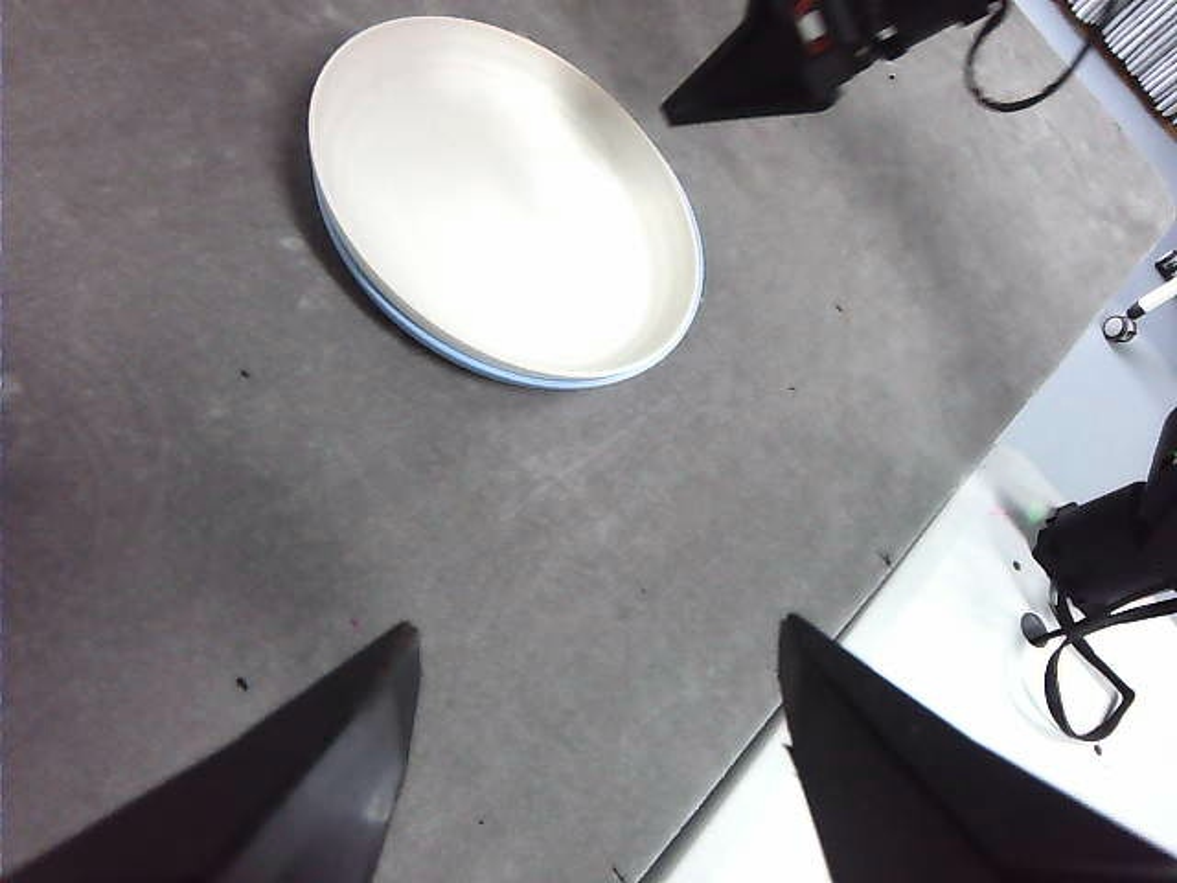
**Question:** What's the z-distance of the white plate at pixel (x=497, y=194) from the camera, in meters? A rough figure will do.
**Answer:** 0.44 meters

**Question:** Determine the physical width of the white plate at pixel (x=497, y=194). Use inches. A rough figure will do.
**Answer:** 8 inches

